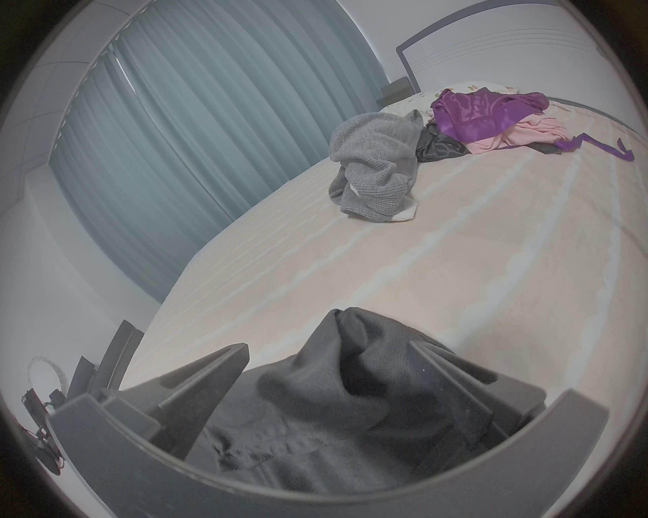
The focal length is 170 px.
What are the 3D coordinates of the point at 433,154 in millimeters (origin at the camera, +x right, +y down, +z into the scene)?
(199, -190, 256)

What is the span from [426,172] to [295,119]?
1.246 m

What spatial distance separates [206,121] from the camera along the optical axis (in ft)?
3.002

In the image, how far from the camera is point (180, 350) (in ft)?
0.856

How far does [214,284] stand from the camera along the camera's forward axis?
398 millimetres

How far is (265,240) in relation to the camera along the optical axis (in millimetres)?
407

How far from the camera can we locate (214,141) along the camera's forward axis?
1.015m

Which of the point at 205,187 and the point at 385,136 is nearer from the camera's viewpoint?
the point at 385,136

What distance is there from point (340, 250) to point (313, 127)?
1.322m

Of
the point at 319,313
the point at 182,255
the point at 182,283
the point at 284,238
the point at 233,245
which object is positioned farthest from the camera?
the point at 182,255

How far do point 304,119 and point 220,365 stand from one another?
1471 mm

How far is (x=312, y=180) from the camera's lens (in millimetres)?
637

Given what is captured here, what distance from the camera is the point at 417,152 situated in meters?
0.273

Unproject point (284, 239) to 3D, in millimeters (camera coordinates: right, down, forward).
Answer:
(-77, -38, 341)

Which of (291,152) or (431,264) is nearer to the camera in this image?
(431,264)

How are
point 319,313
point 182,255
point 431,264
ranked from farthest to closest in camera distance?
point 182,255 > point 319,313 > point 431,264

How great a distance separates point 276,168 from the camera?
1.230m

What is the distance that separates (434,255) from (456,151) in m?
0.245

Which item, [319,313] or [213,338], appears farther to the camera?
[213,338]

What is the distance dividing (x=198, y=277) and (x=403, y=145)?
730 mm

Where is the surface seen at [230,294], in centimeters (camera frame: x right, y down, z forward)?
(-17.5, 6.7, 30.1)

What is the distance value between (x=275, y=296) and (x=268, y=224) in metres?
0.335

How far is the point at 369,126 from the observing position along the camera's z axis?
0.772 ft
